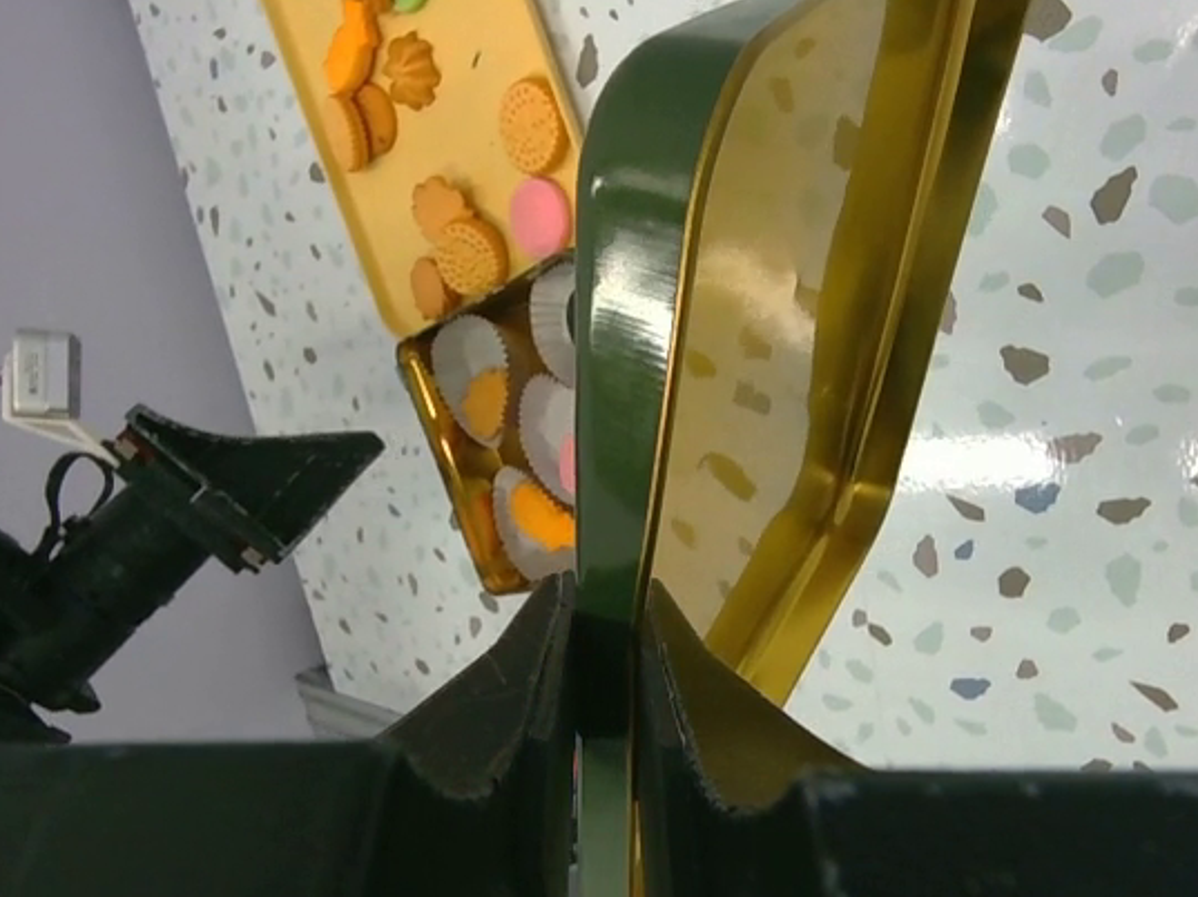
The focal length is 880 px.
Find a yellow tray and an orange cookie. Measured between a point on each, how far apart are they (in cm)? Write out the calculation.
Yellow tray: pixel (478, 18), depth ≈ 48.0 cm
Orange cookie: pixel (534, 128), depth ≈ 46.4 cm
Difference in the image plane ≈ 7.5 cm
Depth difference = 48.0 - 46.4 = 1.6 cm
Distance = √(difference in the image plane² + depth difference²) = √(7.5² + 1.6²) = 7.7 cm
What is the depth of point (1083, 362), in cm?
33.9
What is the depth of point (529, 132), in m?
0.466
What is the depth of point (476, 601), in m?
0.661
